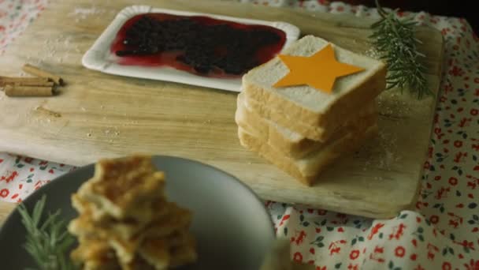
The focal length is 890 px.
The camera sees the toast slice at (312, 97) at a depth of 27.2in.
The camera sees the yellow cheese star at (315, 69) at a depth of 28.2in.
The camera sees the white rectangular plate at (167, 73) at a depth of 32.0in.
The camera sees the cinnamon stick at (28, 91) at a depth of 31.8in.
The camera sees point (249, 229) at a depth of 22.9in.
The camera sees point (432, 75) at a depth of 32.0in.
